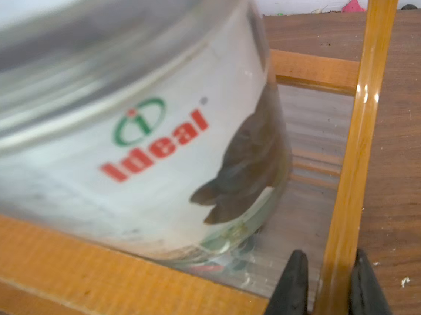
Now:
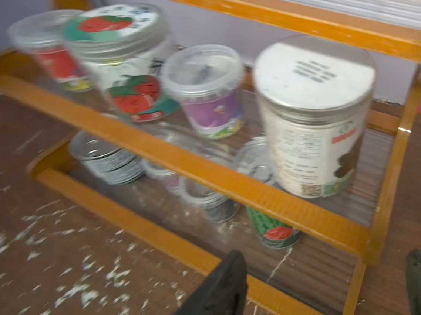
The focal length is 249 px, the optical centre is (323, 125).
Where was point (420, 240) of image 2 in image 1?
[400, 129]
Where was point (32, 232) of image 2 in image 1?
out of view
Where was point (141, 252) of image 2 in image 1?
hidden
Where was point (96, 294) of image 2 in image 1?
out of view
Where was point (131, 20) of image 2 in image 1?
out of view
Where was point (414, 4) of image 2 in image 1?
out of view
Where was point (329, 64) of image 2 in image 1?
out of view
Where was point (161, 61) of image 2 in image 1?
out of view
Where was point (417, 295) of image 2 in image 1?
on the gripper
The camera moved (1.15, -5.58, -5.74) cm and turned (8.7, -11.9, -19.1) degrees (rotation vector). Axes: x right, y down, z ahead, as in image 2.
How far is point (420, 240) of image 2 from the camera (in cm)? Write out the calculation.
Match in image 1: (400, 129)
Lens distortion: small, but non-square pixels can throw off triangulation
Depth ≈ 34.5 cm
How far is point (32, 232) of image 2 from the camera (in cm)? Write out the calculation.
Match in image 1: out of view, so can't triangulate
Depth ≈ 33.7 cm
